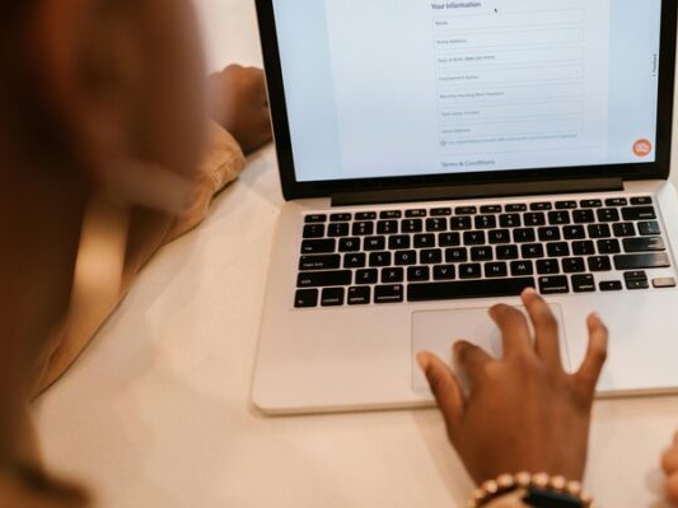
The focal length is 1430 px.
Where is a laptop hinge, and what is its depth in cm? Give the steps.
Location: (477, 190)
Opposite edges: (332, 200), (622, 182)
Span in the image = sqrt((622 - 332)^2 + (200 - 182)^2) = 291 px
True span ≈ 22.5 cm
Depth = focal length * true span / span in the image = 1430 * 22.5 / 291 = 110.6 cm
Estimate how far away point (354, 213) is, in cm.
110.0
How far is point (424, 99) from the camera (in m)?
1.08
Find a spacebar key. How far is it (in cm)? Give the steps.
Location: (467, 289)
Opposite edges: (407, 293), (533, 284)
Span in the image = sqrt((533 - 407)^2 + (293 - 284)^2) = 126 px
True span ≈ 9.1 cm
Depth = focal length * true span / span in the image = 1430 * 9.1 / 126 = 103.3 cm
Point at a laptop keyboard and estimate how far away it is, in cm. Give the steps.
Location: (481, 250)
Opposite edges: (298, 265), (664, 242)
Span in the image = sqrt((664 - 298)^2 + (265 - 242)^2) = 367 px
True span ≈ 27.3 cm
Depth = focal length * true span / span in the image = 1430 * 27.3 / 367 = 106.4 cm
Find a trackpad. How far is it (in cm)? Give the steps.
Location: (462, 329)
Opposite edges: (412, 344), (562, 324)
Span in the image = sqrt((562 - 412)^2 + (344 - 324)^2) = 151 px
True span ≈ 10.7 cm
Depth = focal length * true span / span in the image = 1430 * 10.7 / 151 = 101.3 cm
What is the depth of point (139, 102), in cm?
71.1
